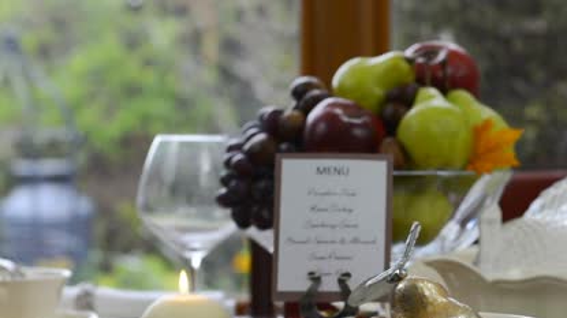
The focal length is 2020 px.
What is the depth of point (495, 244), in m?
2.015
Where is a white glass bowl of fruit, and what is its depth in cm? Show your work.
Pixel: (394, 126)
Endpoints: (227, 148), (519, 131)
Span in pixels = sqrt((519 - 227)^2 + (148 - 131)^2) = 292 px
True span ≈ 28.8 cm
Depth = focal length * true span / span in pixels = 2020 * 28.8 / 292 = 199.2 cm
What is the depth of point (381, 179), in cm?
183.6
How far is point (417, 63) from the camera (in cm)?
206.4
